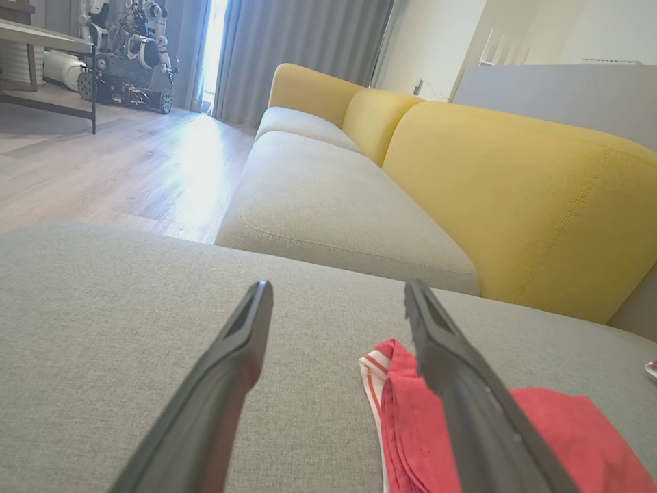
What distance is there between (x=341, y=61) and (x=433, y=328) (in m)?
3.800

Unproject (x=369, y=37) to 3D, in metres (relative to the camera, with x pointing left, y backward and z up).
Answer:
(-0.400, -3.326, 2.051)

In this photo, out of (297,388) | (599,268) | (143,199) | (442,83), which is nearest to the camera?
(297,388)

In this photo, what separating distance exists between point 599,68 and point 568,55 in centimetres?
55.1

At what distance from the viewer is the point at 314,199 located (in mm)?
740

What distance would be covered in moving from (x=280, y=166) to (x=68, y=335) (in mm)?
743

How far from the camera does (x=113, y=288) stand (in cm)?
30.7

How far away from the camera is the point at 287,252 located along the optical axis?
1.989ft

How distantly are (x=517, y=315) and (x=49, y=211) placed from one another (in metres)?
1.333

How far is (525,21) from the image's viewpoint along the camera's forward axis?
63.70 inches

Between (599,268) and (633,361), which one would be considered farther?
(599,268)

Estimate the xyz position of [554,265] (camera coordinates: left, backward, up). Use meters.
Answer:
(-0.454, -0.656, -0.038)

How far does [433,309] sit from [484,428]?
0.115 feet

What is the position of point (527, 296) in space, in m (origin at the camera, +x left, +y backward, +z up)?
(-0.423, -0.692, -0.105)

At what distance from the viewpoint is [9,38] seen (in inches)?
54.58

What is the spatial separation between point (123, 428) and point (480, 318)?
0.407m

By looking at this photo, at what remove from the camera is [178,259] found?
1.262 ft

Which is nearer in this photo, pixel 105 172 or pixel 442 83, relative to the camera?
pixel 105 172

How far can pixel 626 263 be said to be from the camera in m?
0.663

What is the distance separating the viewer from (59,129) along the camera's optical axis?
1.800 meters

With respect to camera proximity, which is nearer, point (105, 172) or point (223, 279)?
point (223, 279)

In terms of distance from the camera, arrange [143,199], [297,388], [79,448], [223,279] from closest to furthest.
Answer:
[79,448] < [297,388] < [223,279] < [143,199]

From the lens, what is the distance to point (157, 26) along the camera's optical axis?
272.8cm
